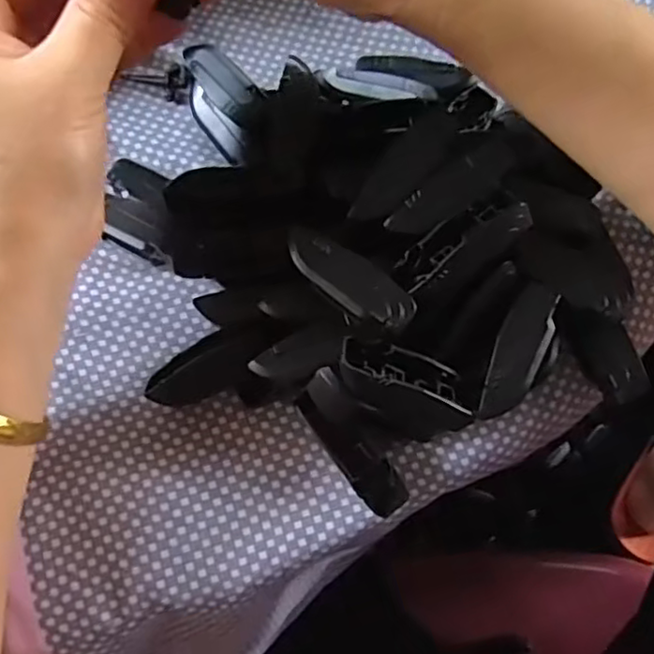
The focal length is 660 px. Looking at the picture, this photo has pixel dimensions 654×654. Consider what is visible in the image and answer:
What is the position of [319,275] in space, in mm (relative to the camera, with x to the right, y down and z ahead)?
(-3, -19, 234)

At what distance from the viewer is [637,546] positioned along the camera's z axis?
2.216 feet

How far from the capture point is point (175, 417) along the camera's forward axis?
27.5 cm

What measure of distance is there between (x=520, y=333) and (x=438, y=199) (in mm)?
58

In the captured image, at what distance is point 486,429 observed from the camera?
0.886 ft

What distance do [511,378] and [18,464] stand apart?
176 mm

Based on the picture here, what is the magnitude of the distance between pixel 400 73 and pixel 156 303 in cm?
14.7

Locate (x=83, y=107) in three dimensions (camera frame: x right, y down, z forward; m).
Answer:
(-0.073, -0.067, 0.198)

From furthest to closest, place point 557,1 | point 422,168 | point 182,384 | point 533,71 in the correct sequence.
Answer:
point 182,384 > point 422,168 > point 533,71 > point 557,1

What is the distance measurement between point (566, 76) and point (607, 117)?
22 mm

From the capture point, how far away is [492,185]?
0.781 feet

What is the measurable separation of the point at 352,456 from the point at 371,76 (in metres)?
0.162

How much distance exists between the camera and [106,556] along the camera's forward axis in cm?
26.3

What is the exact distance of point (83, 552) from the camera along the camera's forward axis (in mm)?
264

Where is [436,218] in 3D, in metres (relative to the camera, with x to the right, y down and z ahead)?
(0.040, -0.040, 0.239)

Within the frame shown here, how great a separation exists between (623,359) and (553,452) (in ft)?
2.476

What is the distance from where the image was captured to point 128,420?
27.5 cm

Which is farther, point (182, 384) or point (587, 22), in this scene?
point (182, 384)

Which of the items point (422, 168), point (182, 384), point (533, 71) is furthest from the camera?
point (182, 384)

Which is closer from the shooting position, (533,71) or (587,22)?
(587,22)

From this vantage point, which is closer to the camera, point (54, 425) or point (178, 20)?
point (178, 20)

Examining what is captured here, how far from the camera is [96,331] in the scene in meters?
0.281

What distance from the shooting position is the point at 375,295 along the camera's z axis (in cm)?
23.1
